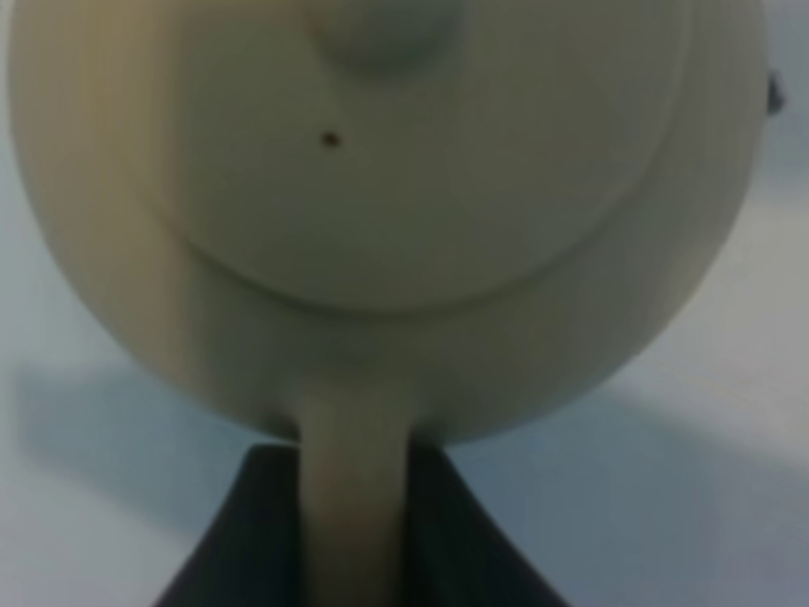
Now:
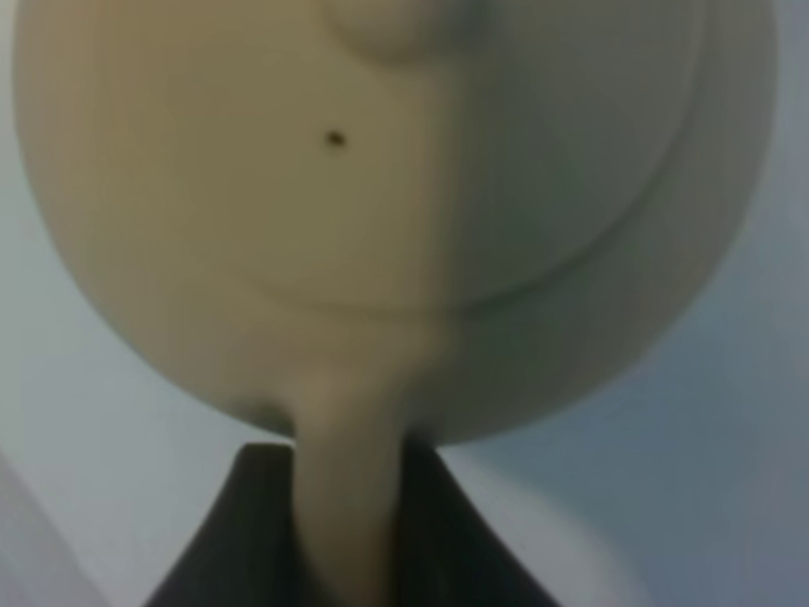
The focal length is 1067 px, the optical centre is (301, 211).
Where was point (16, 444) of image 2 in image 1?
out of view
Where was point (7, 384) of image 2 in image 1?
out of view
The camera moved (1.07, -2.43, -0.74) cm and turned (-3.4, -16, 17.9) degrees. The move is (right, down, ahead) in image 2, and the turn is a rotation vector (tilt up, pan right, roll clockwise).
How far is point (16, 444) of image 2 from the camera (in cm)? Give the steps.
Match in image 1: out of view, so can't triangulate
Depth by eye ≈ 36.4 cm
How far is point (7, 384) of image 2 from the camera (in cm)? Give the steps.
Match in image 1: out of view, so can't triangulate
Depth by eye ≈ 35.3 cm
